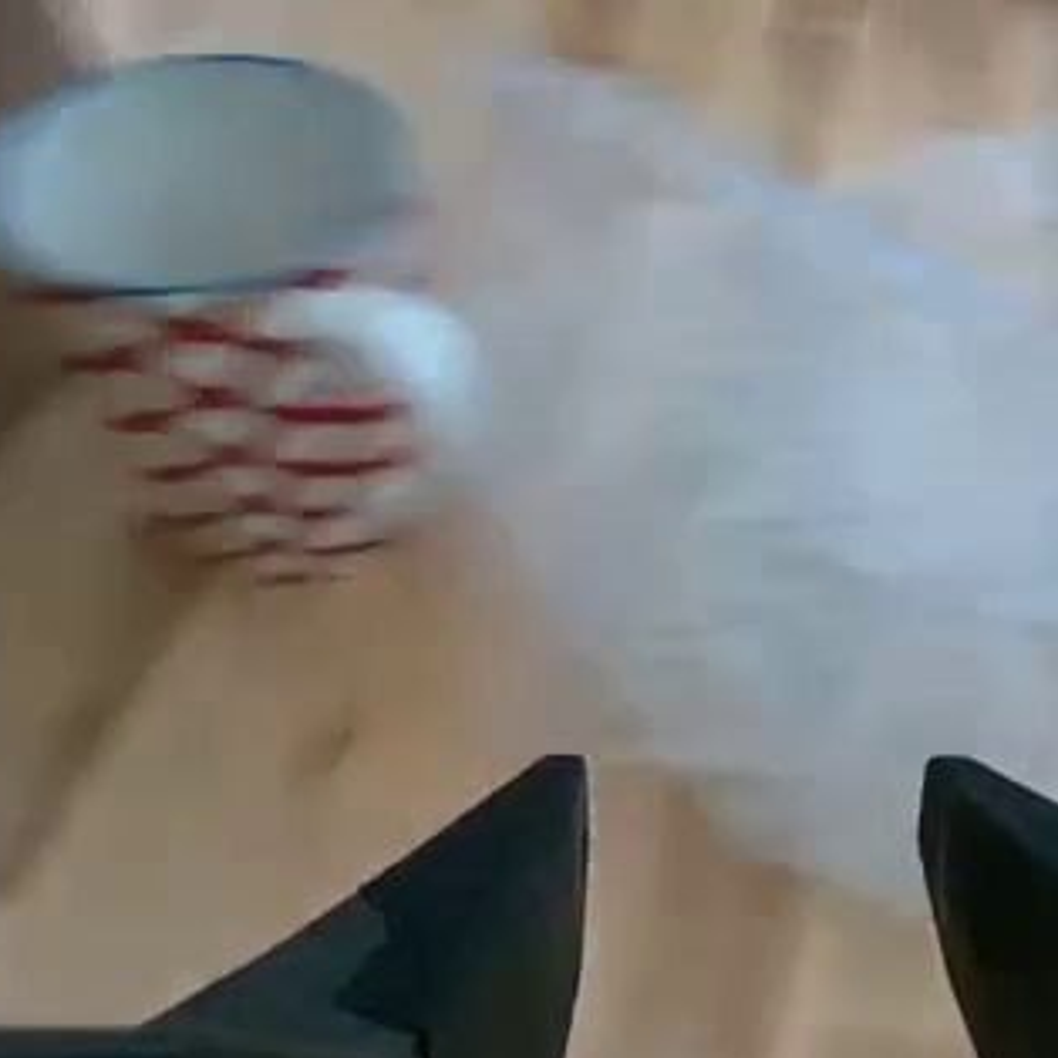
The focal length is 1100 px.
| distance camera to the mug located at (193, 190) | 0.246 m |
| the mug located at (193, 190) width across | 0.075 m |
